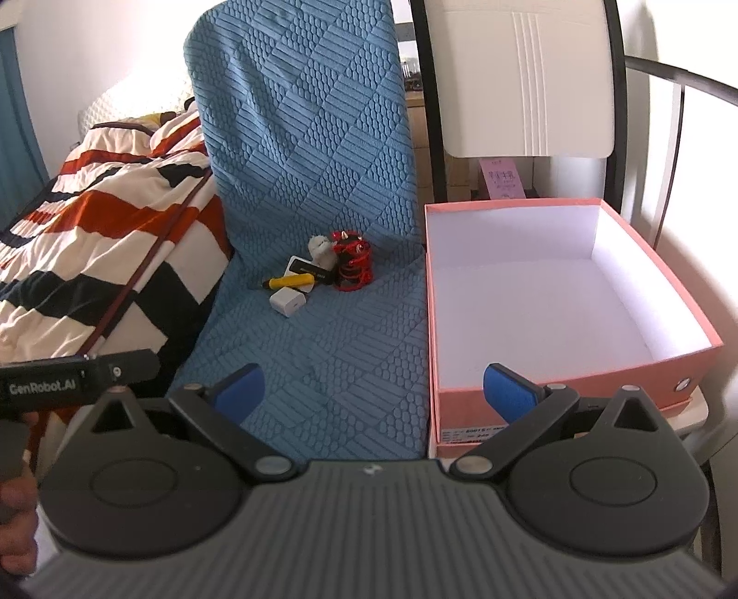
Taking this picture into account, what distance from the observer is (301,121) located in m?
0.49

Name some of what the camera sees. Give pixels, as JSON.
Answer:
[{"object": "empty pink box", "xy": [572, 383]}]

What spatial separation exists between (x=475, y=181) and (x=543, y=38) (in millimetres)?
972

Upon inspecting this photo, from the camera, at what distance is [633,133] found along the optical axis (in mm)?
420

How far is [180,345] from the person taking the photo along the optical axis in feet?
1.59

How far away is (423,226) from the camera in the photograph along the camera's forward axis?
57.5 cm

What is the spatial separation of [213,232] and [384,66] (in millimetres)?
419

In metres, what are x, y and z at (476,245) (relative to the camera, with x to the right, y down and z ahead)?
(0.159, -0.069, 0.525)

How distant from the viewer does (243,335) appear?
0.52 m

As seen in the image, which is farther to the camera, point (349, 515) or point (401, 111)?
point (401, 111)

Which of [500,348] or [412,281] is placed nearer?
[500,348]

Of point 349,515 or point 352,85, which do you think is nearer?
point 349,515

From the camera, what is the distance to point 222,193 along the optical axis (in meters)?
0.57

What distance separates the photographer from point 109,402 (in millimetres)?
65

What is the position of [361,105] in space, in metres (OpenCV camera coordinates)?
(-0.022, -0.272, 0.454)

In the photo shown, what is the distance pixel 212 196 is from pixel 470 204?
483mm

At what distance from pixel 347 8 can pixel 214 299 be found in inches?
20.92

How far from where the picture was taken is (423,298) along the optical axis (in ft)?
1.72
